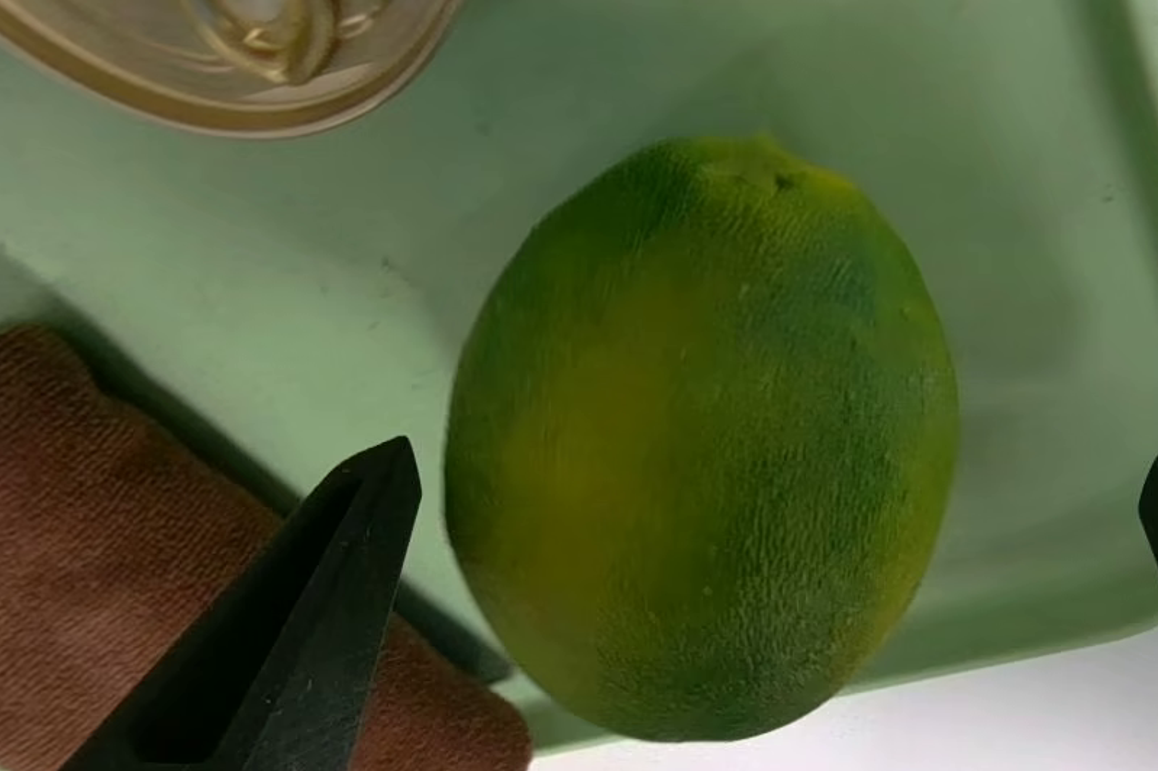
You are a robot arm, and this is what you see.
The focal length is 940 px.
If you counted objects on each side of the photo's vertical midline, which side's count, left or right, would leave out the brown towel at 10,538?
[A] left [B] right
B
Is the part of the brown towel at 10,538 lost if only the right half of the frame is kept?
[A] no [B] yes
B
